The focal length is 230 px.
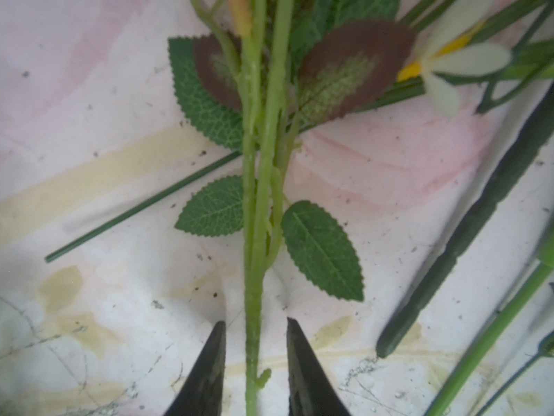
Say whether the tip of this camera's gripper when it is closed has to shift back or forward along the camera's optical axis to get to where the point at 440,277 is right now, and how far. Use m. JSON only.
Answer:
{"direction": "forward", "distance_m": 0.017}

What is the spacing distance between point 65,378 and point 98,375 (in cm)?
1.2

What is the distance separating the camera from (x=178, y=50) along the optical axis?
0.222 feet

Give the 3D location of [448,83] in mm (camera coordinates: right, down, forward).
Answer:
(54, -38, 79)

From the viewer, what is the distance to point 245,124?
64 mm

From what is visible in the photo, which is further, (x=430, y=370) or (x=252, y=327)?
(x=430, y=370)

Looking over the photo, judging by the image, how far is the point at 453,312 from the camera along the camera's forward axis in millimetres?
135

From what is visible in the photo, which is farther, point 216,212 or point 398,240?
point 398,240

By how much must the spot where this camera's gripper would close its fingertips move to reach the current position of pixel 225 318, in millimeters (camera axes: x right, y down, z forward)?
(-14, -4, 3)

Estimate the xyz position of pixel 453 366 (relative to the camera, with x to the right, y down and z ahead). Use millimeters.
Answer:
(101, 86, 147)

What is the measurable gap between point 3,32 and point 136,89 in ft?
0.116

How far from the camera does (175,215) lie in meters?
0.082

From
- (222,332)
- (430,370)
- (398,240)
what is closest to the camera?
(222,332)

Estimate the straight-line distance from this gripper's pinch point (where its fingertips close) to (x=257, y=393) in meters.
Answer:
0.040

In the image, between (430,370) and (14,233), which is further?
(430,370)

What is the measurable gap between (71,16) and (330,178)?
9.5cm

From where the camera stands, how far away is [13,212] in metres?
0.068

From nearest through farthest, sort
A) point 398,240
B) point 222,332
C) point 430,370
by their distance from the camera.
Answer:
point 222,332, point 398,240, point 430,370

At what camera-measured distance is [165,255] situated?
3.37 inches

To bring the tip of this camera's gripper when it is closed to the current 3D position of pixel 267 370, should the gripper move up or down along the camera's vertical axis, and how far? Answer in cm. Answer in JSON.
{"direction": "down", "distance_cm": 2.3}

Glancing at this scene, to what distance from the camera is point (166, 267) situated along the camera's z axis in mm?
87

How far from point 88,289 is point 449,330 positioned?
17.6cm

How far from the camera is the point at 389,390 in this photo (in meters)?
0.140

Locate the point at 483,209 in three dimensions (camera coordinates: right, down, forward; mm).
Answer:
(87, 0, 107)

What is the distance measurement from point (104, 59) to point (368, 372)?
172 millimetres

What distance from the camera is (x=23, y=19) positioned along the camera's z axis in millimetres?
57

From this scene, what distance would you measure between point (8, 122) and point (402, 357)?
0.633 feet
